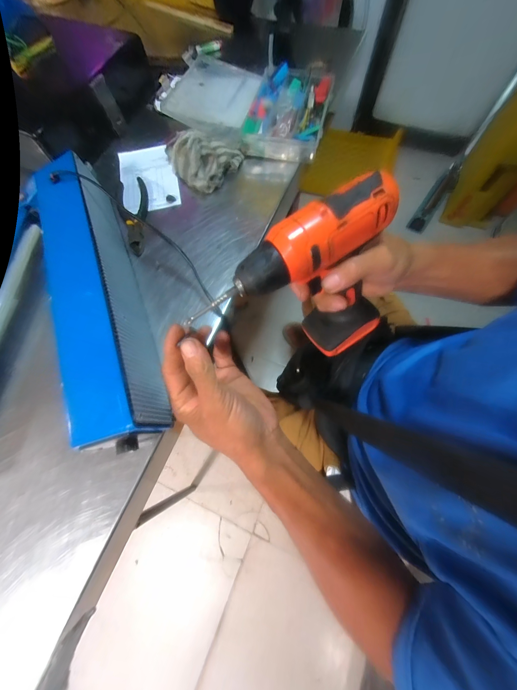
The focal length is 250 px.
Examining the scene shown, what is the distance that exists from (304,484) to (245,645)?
1.00m

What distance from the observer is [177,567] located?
2.886ft

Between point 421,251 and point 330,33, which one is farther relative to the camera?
point 330,33

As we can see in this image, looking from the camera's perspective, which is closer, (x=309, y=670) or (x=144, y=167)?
(x=144, y=167)

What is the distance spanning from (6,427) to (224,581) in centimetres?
98.1

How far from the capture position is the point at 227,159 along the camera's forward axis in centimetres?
40.2

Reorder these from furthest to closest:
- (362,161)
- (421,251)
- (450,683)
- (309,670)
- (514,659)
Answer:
1. (362,161)
2. (309,670)
3. (421,251)
4. (450,683)
5. (514,659)

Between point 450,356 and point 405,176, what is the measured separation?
5.679 feet

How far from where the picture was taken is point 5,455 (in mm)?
276

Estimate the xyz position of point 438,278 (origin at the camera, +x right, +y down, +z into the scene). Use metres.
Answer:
(0.201, -0.074, 0.276)

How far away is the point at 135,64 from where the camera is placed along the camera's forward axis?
0.46 metres

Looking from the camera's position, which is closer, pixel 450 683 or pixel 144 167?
pixel 450 683

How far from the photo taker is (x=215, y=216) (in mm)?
387

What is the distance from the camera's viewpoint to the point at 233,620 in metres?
0.81

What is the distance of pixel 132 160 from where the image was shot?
17.04 inches

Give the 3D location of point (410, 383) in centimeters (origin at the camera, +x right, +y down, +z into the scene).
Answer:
(19.2, 4.8, 31.2)

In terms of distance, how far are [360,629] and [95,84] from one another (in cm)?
77.5

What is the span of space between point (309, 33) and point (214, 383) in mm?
866

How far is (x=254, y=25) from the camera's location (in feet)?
1.96

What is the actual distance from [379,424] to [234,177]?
430 millimetres

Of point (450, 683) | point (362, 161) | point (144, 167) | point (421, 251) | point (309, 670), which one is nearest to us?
point (450, 683)

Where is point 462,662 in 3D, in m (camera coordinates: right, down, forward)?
(0.132, 0.205, 0.160)

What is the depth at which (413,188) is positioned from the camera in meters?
1.56
